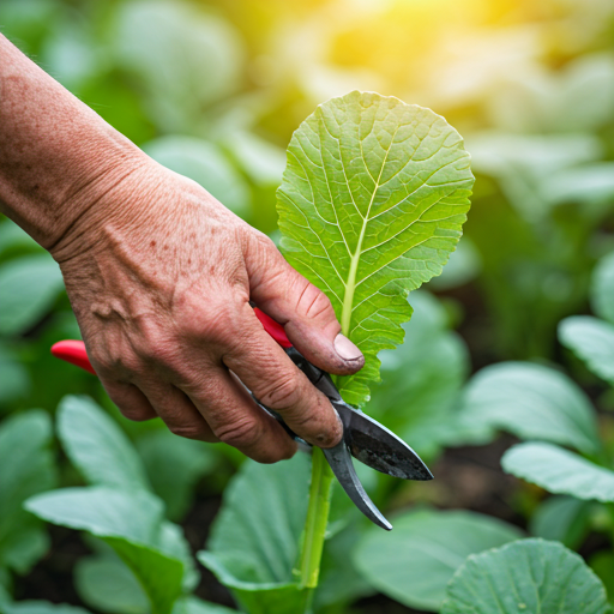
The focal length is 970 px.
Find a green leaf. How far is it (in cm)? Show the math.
Location: (373, 214)
Edge pixels: (359, 403), (380, 96)
Span in pixels = √((380 - 359)² + (403 - 96)²) = 308 px
Actual span ≈ 14.2 cm
Depth = focal length × actual span / span in pixels = 970 × 14.2 / 308 = 44.7 cm
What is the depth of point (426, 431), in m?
0.671
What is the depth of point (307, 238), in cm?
46.0
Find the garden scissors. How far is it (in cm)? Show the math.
Location: (354, 427)
Edge pixels: (62, 341), (429, 477)
Span in pixels = √((429 - 62)² + (477 - 341)²) = 391 px
Actual span ≈ 18.9 cm
Depth = focal length × actual span / span in pixels = 970 × 18.9 / 391 = 46.9 cm
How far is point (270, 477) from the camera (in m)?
0.605
